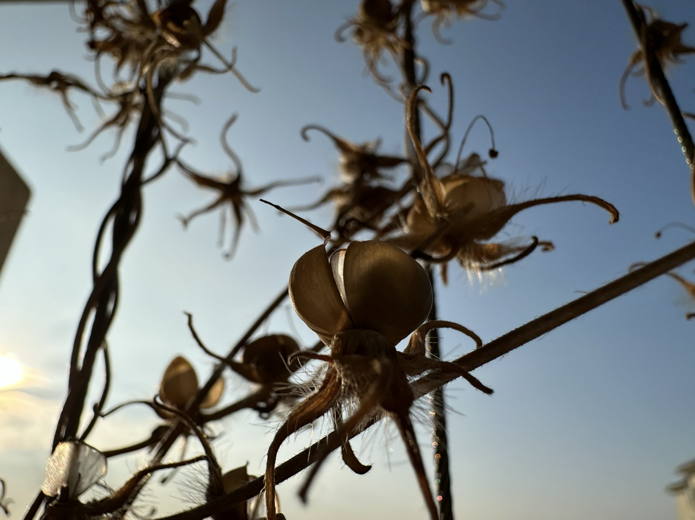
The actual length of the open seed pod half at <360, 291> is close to 1.1 cm.
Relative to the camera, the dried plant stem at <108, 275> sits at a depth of 8.9 cm.
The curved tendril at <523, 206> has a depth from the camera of 6.7 cm.
